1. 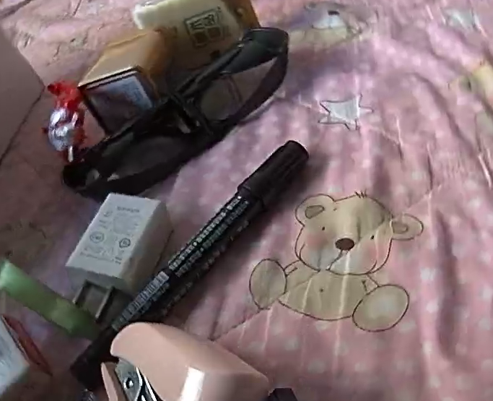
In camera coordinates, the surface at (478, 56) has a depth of 0.225 metres.
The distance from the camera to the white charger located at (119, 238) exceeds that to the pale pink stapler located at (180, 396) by 0.076 metres.
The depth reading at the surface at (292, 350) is 0.145 metres.
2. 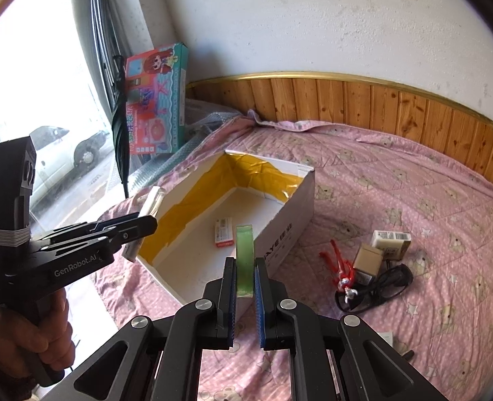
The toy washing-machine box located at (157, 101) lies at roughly 0.740 metres from the camera.
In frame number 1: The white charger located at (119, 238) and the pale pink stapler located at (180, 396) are 0.091 metres apart.
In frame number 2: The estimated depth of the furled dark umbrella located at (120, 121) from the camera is 0.677 metres.
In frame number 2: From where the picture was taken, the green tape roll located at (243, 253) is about 0.118 metres away.
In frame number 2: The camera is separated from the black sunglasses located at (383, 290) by 0.263 metres.
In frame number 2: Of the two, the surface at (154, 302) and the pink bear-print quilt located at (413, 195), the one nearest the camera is the surface at (154, 302).
